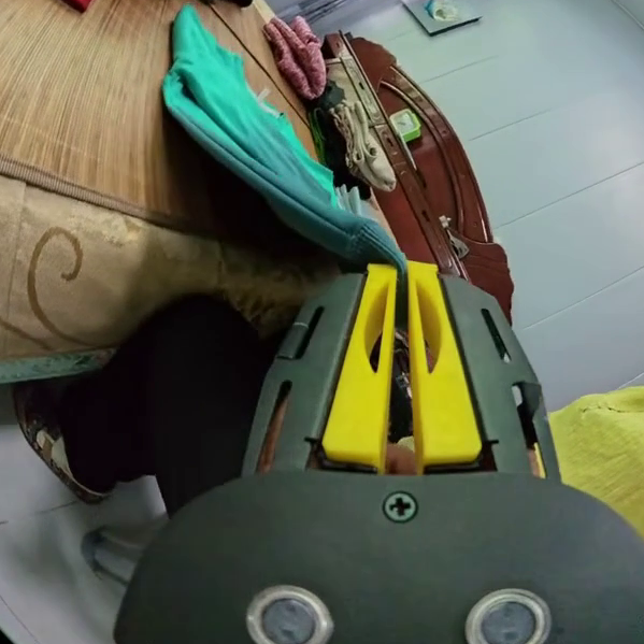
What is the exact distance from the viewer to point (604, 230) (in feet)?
3.56

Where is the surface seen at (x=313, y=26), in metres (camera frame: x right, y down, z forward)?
(-0.231, -2.274, 1.679)

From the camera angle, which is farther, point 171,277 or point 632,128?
point 632,128

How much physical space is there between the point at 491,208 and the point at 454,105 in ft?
2.37

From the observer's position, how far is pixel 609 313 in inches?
44.02

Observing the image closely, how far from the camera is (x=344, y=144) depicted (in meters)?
1.03

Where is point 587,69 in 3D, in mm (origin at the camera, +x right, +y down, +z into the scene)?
(1614, -1585, 945)

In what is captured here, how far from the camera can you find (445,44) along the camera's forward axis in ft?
4.51

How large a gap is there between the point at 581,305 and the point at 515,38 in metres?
1.87

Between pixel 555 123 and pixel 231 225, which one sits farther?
pixel 555 123

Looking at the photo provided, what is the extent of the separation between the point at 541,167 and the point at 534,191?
164 millimetres

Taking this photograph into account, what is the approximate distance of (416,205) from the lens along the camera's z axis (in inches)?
53.61

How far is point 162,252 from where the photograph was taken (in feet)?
0.94

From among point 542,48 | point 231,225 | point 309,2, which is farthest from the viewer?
point 309,2

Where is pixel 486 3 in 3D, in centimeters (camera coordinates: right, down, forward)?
(106.6, -234.0, 117.3)

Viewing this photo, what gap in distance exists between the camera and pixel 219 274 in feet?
1.22

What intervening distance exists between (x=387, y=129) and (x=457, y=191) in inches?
20.84

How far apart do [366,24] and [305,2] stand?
0.52m

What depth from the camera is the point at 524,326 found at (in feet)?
4.39

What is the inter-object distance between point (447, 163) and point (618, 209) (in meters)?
1.04

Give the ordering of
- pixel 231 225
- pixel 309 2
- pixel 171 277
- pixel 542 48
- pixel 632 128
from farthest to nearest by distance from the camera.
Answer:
pixel 309 2 > pixel 542 48 > pixel 632 128 > pixel 231 225 > pixel 171 277

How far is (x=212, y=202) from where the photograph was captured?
0.37 metres
